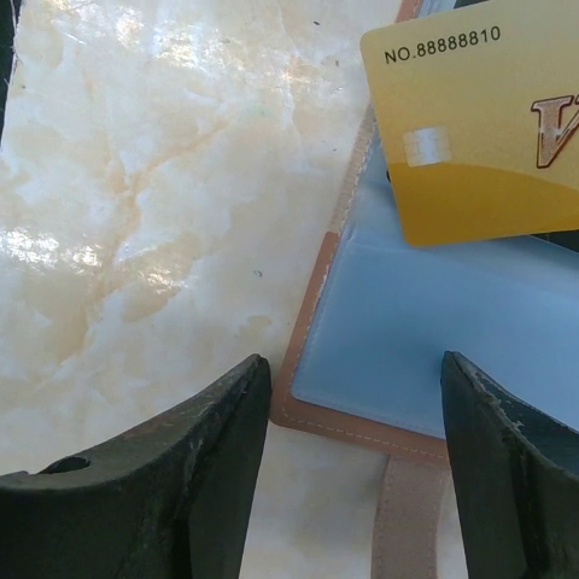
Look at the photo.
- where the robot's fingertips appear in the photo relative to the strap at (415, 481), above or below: above
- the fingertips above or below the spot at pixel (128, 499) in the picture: above
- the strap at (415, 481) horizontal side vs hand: right
